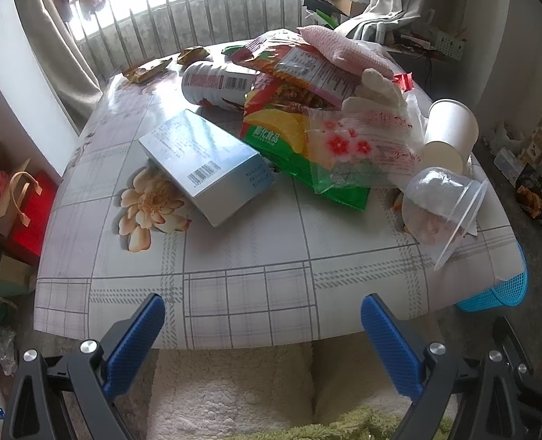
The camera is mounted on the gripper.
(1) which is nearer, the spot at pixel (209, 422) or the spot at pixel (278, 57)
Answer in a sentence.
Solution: The spot at pixel (209, 422) is closer to the camera.
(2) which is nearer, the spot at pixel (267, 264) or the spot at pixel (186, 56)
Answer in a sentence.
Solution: The spot at pixel (267, 264) is closer to the camera.
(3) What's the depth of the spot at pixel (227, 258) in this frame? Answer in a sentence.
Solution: The depth is 0.195 metres.
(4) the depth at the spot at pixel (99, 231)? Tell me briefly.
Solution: Maybe 0.212 metres.
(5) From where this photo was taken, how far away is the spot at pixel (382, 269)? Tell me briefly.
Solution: 0.186 metres from the camera.
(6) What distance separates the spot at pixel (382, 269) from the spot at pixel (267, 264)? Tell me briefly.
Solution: Approximately 0.097 metres.
